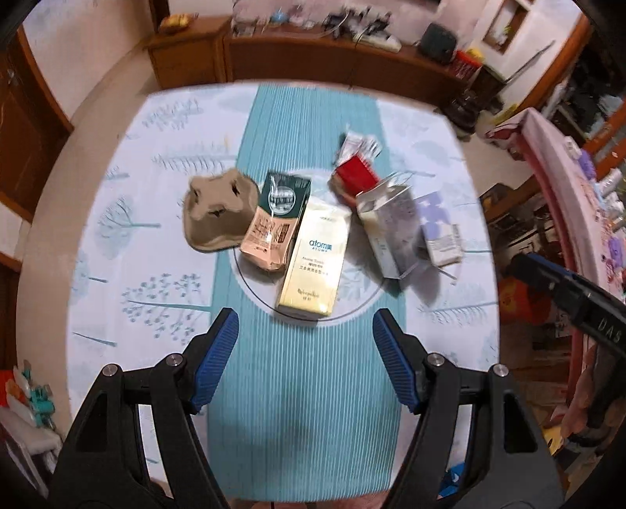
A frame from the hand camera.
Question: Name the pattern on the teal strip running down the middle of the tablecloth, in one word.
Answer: Stripes

Question: Guess how far the cream box near (315,260) is from the lens. (in meters) Return JSON.
Answer: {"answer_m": 0.235}

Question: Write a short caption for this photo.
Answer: Robot gripper above packages on a table

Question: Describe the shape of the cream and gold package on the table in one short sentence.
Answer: It is a tall rectangular box.

Question: What's the depth to the desk near (129,243) (meters)? Return JSON.
Answer: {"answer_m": 0.255}

Question: What is the distance between the camera and the point near (270,239) (meters)? Return JSON.
Answer: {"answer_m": 0.245}

